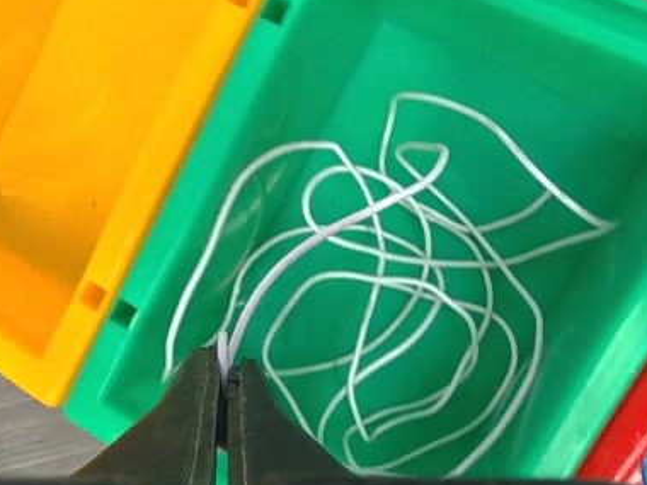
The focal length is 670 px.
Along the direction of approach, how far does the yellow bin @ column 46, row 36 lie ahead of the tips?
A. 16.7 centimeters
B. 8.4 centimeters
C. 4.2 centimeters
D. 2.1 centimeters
A. 16.7 centimeters
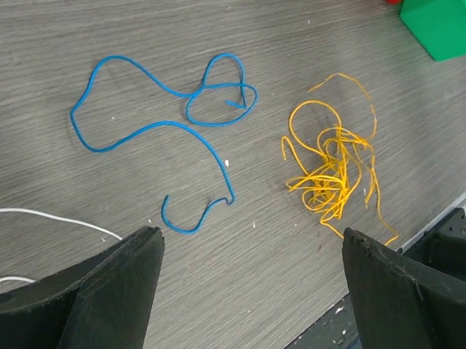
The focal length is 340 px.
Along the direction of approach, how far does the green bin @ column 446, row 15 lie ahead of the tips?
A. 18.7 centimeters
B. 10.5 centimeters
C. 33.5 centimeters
C. 33.5 centimeters
